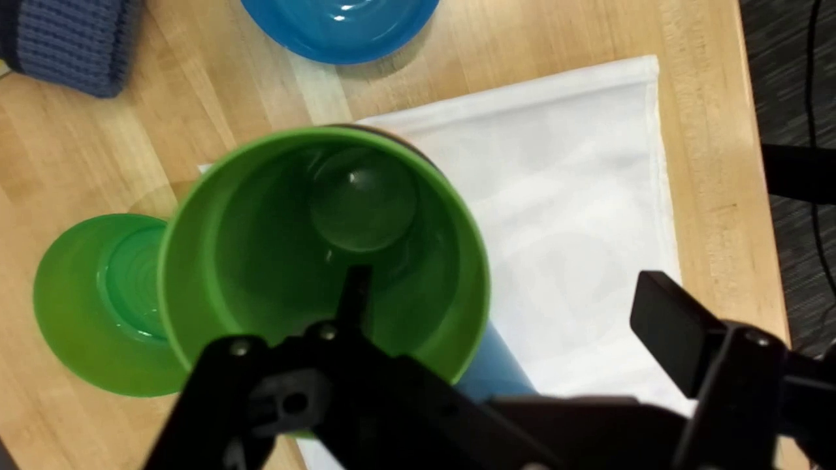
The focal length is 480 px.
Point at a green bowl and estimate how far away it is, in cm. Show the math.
Location: (84, 306)
Opposite edges: (93, 218), (118, 393)
Apparent span = sqrt((118 - 93)^2 + (393 - 218)^2) = 177 px
Actual span: about 11.4 cm
Depth = focal length * actual span / apparent span = 480 * 11.4 / 177 = 30.9 cm
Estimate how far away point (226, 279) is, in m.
0.176
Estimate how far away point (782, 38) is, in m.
1.265
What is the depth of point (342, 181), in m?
0.276
